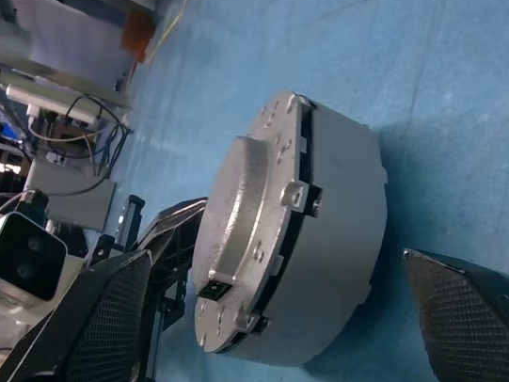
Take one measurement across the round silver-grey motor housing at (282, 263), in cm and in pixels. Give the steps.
Actual size ≈ 8.0 cm
Opposite edges: (258, 360), (323, 106)
Apparent size = √((323 − 258)² + (360 − 106)²) = 262 px
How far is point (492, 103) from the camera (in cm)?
10.2
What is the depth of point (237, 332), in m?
0.11
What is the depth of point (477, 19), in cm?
11.2
